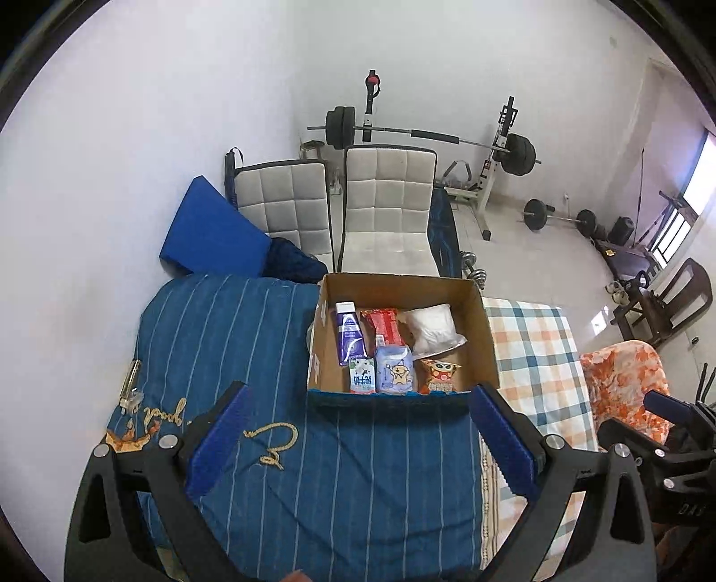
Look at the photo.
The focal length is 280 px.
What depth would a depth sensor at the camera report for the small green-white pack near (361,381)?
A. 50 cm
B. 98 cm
A
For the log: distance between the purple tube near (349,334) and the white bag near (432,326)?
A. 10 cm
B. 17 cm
B
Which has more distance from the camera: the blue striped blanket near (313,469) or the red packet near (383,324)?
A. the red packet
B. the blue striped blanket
A
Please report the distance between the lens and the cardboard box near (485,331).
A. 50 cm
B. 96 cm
A
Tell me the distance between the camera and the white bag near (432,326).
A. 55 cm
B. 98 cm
A
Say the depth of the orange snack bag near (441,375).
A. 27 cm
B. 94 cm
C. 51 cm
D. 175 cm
C
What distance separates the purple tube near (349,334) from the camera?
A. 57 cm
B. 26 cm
A
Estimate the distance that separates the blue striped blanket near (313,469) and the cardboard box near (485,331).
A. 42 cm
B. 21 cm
A
